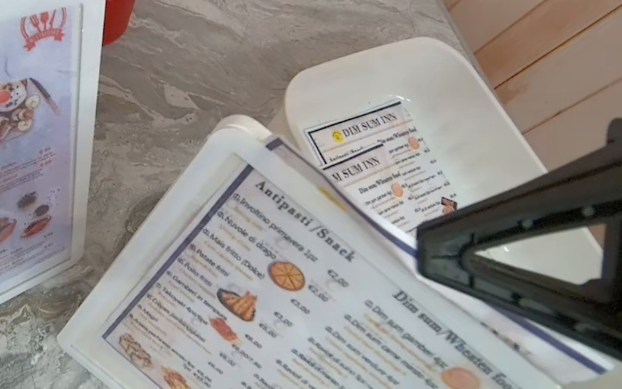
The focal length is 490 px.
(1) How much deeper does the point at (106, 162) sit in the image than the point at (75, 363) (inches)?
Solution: 2.4 inches
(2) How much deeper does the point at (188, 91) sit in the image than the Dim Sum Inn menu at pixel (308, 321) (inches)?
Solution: 8.3 inches
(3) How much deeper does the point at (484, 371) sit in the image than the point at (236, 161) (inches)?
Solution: 1.3 inches
